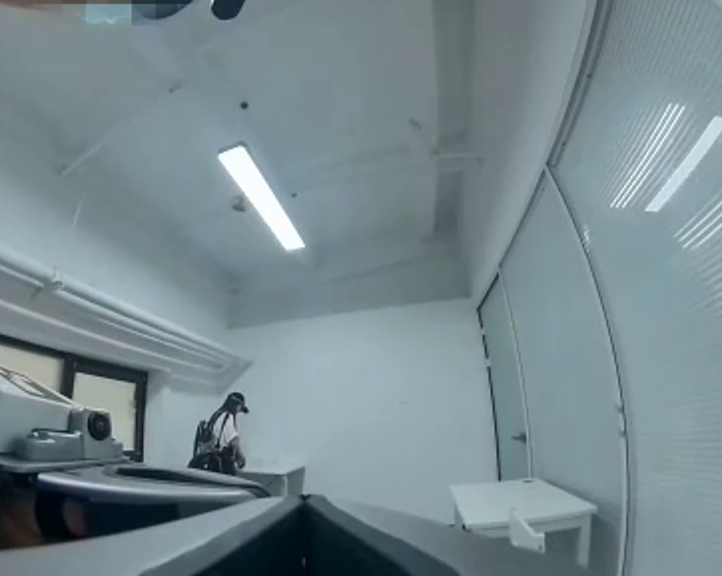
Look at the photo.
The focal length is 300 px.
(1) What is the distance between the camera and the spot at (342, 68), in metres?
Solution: Approximately 1.98 metres.
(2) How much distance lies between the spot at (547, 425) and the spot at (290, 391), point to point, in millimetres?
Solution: Approximately 2574 millimetres.
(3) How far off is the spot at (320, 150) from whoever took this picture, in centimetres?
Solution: Approximately 255 centimetres.
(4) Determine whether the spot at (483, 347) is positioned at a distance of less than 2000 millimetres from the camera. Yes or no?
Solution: No.
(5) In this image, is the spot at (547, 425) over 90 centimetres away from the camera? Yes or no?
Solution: Yes.
